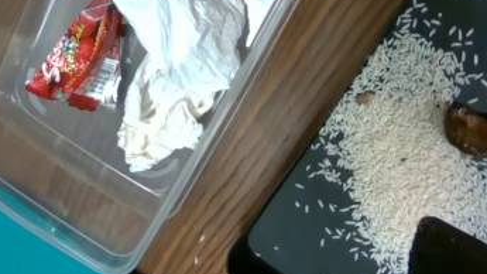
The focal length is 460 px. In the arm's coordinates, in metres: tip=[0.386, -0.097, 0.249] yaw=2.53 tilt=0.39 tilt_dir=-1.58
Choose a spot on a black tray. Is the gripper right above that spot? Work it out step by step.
Black tray: at (283, 267)
Where the gripper would land: (269, 83)
Error right in the picture: about 0.013 m
Error up in the picture: about -0.141 m
Picture right, in the arm's axes = (cos(yaw), sin(yaw)) = (cos(2.53), sin(2.53)) = (-0.819, 0.574)
Picture up, in the arm's axes = (-sin(yaw), cos(yaw)) = (-0.574, -0.819)
Move = error right * picture right + error up * picture up = 0.013 * (-0.819, 0.574) + (-0.141) * (-0.574, -0.819) = (0.070, 0.123) m
Target = tip + move = (0.386, -0.097) + (0.070, 0.123) = (0.456, 0.026) m
Length of the move = sqrt(0.070^2 + 0.123^2) = 0.142 m
Lined up (within 0.02 m)? 0.142 >= 0.02, so no
